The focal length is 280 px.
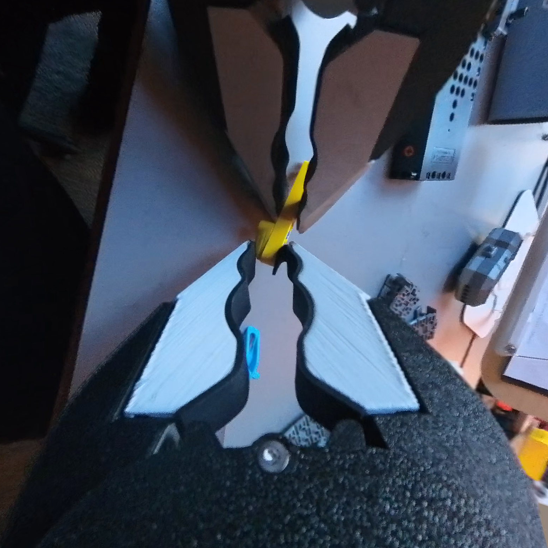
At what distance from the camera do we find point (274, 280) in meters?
0.186

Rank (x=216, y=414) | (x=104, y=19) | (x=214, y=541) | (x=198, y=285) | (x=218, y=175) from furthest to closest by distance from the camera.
(x=104, y=19)
(x=218, y=175)
(x=198, y=285)
(x=216, y=414)
(x=214, y=541)

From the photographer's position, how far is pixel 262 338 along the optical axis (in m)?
0.195

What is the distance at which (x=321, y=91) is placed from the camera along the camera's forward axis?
97 mm

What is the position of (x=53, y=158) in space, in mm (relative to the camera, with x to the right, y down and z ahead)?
(-489, -257, 633)

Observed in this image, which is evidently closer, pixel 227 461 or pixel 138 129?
pixel 227 461

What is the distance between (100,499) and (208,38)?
124mm

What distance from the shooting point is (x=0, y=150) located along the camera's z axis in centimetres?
18.0

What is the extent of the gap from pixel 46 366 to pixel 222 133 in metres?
0.206

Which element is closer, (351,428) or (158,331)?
(351,428)

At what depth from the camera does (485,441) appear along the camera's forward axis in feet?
0.190

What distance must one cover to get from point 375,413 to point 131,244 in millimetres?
117

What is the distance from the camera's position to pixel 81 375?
0.432 ft

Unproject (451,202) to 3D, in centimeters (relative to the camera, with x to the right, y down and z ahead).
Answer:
(19.0, -7.6, 30.5)

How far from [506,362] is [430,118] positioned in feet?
1.120

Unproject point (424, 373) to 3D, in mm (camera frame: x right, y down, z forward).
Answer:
(38, 25, 72)

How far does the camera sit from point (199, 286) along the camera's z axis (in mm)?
102

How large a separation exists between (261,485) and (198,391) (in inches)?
1.01

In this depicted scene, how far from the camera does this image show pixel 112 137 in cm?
11.6

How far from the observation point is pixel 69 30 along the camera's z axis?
58.3 centimetres

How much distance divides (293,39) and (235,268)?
82mm

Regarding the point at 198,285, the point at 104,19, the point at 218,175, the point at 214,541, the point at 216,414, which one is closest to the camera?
the point at 214,541
